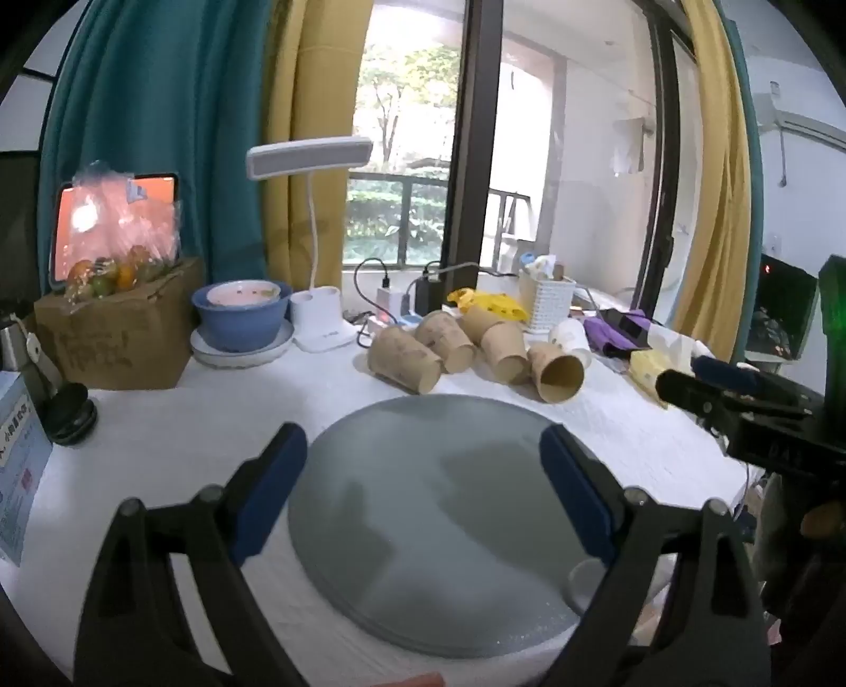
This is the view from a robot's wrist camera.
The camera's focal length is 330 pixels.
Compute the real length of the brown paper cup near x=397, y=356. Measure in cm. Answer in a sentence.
The longest measurement of the brown paper cup near x=397, y=356 is around 9.7 centimetres.
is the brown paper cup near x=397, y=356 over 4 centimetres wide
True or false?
True.
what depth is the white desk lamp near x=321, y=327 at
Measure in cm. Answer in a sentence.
The estimated depth of the white desk lamp near x=321, y=327 from the camera is 52.0 centimetres.
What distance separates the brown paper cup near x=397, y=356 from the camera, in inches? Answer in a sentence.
The brown paper cup near x=397, y=356 is at a depth of 15.9 inches.
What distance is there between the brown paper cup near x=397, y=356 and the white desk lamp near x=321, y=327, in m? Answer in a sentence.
The straight-line distance between the brown paper cup near x=397, y=356 and the white desk lamp near x=321, y=327 is 0.183 metres.
